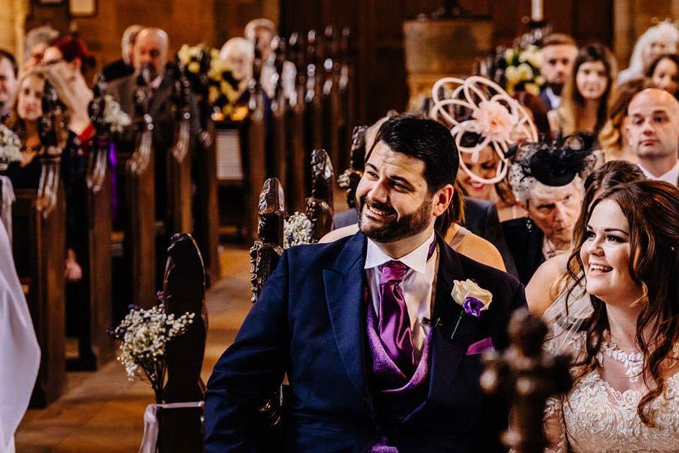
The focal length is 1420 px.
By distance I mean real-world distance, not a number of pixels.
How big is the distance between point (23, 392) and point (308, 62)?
12.3m

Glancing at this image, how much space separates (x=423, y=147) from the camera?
332cm

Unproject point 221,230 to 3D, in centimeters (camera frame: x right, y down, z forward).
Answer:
(-95, 3, 1142)

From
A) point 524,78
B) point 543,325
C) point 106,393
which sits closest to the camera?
point 543,325

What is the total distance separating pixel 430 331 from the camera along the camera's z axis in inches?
125

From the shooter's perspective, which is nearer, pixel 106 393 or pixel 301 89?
pixel 106 393

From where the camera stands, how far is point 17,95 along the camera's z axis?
24.8 ft

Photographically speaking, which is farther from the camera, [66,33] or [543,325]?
[66,33]

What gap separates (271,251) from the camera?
13.1 feet

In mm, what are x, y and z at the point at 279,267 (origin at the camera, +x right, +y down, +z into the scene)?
(-141, 96, 3322)

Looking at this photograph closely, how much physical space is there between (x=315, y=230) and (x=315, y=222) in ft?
0.11

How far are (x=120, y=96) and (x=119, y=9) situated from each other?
766cm

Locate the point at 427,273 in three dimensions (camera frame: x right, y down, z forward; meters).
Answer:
(0.20, 0.11, 3.28)

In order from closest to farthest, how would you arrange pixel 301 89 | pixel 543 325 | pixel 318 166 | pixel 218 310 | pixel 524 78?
pixel 543 325 < pixel 318 166 < pixel 218 310 < pixel 524 78 < pixel 301 89

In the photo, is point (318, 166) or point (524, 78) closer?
point (318, 166)

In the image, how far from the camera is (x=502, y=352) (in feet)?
10.6

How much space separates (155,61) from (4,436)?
25.0 ft

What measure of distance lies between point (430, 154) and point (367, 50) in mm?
15808

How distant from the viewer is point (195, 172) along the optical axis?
946cm

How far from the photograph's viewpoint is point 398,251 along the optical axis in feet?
10.8

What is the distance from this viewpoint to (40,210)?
6414mm

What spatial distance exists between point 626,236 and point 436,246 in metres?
0.46

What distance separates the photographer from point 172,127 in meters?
8.83
